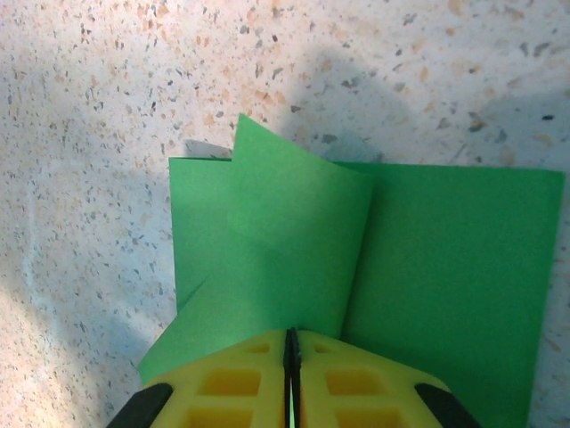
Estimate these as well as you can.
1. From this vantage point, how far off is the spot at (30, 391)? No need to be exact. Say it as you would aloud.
twenty-one centimetres
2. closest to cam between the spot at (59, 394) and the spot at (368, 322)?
the spot at (368, 322)
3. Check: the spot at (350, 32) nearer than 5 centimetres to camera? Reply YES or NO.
NO
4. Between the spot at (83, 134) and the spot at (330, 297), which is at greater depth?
the spot at (83, 134)
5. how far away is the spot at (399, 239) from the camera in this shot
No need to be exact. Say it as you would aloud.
seven centimetres
